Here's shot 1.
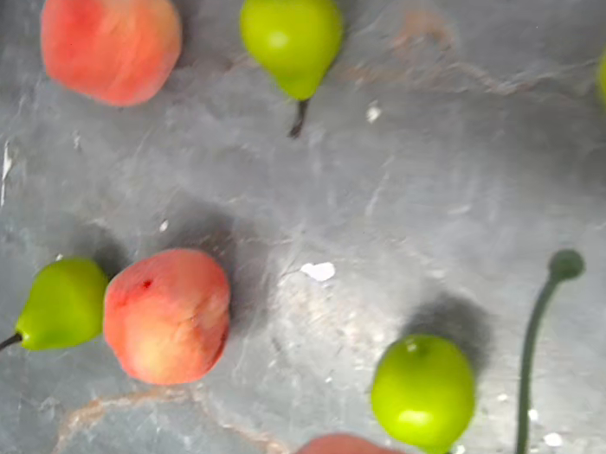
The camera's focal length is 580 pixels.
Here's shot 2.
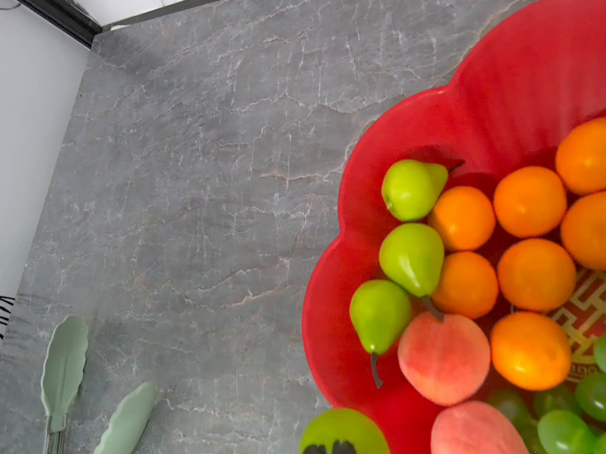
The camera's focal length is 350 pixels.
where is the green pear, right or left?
Right
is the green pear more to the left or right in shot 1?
Left
